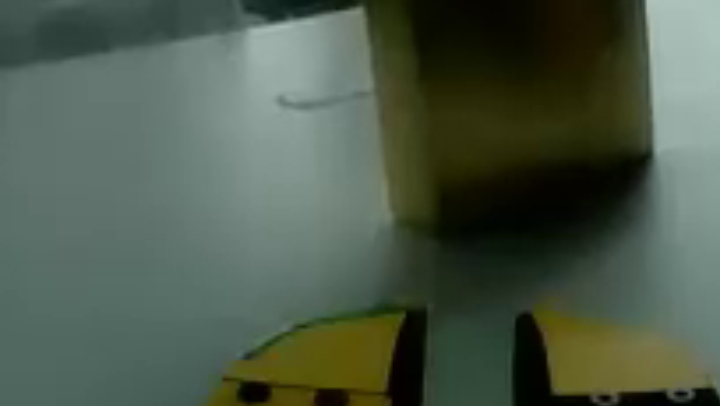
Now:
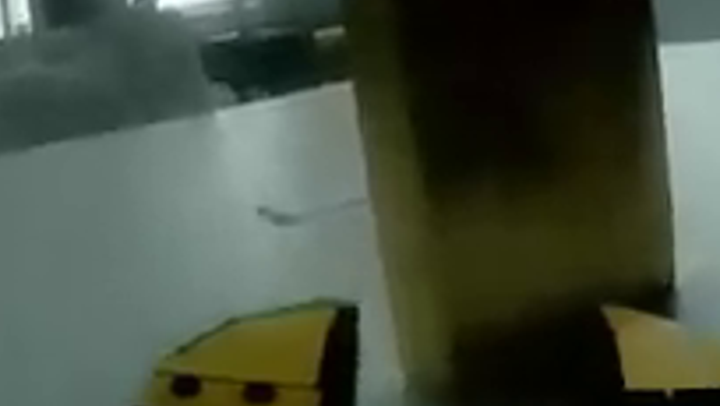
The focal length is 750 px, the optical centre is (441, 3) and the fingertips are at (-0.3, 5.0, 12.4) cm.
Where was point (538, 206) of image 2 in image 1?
[522, 75]
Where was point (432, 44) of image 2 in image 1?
out of view
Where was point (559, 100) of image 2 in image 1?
out of view
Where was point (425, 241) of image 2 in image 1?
[414, 96]
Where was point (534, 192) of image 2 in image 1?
[518, 61]
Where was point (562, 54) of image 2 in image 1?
out of view
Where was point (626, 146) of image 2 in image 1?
[608, 27]
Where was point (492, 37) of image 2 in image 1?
out of view
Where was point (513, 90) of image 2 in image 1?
out of view
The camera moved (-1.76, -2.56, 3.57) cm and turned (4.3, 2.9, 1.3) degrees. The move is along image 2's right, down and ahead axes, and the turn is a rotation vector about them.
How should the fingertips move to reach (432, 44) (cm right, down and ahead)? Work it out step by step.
Same point in image 1: out of view, so can't triangulate
Estimated depth ≈ 24.3 cm
Right of the camera = (x − centre x) × depth ÷ focal length = (432 − 441) × 24.3 ÷ 750 = -0.3 cm
Down from the camera = (y − centre y) × depth ÷ focal length = (44 − 3) × 24.3 ÷ 750 = 1.3 cm
Offset = (right, down, depth) − fingertips = (-0.3, 1.3, 24.3) − (-0.3, 5.0, 12.4) = (0.0, -3.7, 11.9) cm
Between the fingers? no
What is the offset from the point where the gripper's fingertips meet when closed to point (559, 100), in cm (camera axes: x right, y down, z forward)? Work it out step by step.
Same point in image 1: out of view, so can't triangulate
Estimated depth ≈ 26.7 cm
Right of the camera = (x − centre x) × depth ÷ focal length = (559 − 441) × 26.7 ÷ 750 = 4.2 cm
Down from the camera = (y − centre y) × depth ÷ focal length = (100 − 3) × 26.7 ÷ 750 = 3.5 cm
Offset = (right, down, depth) − fingertips = (4.2, 3.5, 26.7) − (-0.3, 5.0, 12.4) = (4.5, -1.5, 14.3) cm
Between the fingers? no
